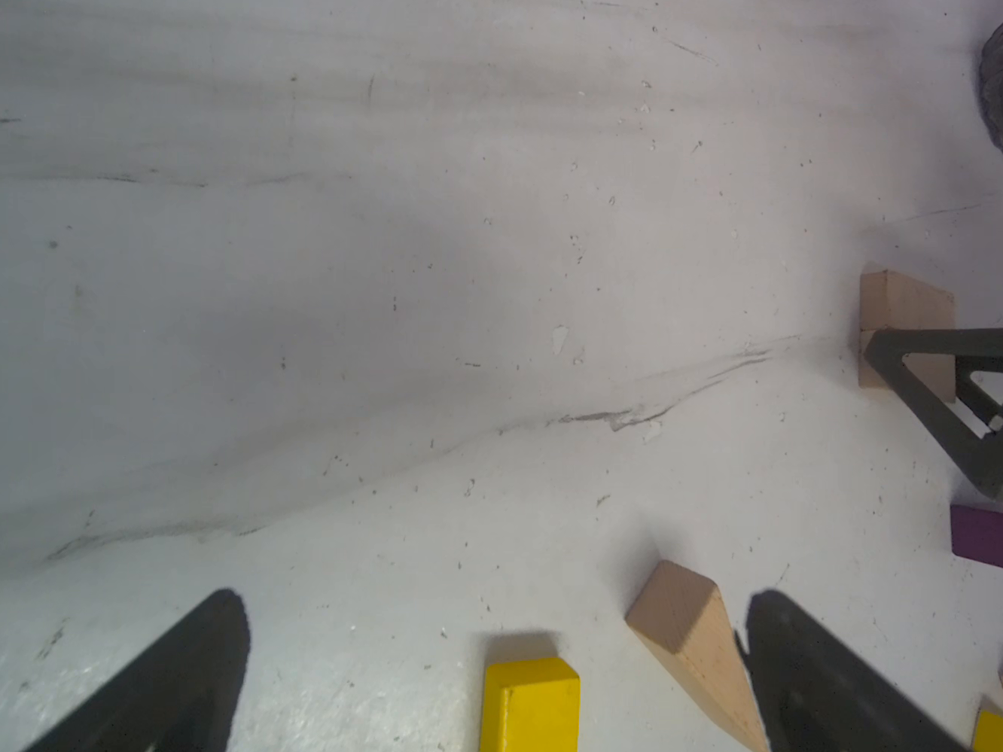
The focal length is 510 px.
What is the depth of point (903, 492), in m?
0.27
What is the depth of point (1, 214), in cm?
13.1
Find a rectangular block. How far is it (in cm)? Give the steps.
Pixel: (531, 691)
Endpoints: (482, 722), (578, 727)
Size in pixels = √((578 - 482)² + (727 - 722)²) = 96 px
Physical size ≈ 3.1 cm
Distance from the camera = focal length · physical size / size in pixels = 510 · 3.1 / 96 = 16.5 cm
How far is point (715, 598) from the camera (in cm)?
17.7
